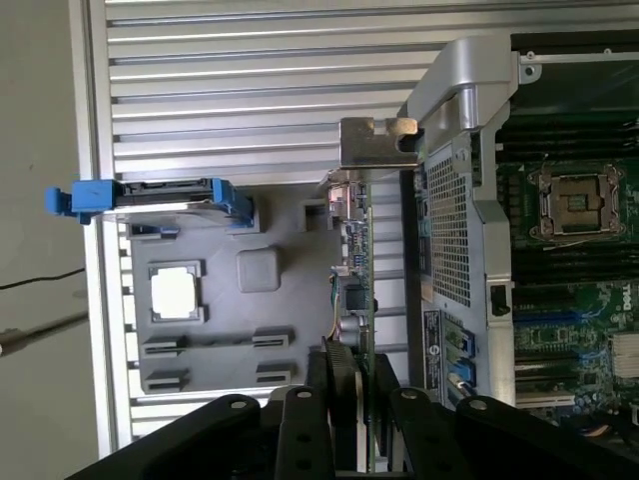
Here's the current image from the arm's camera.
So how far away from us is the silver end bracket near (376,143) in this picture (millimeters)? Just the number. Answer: 137
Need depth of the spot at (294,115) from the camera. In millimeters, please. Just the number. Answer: 415
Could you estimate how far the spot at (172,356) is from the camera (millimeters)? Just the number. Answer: 388
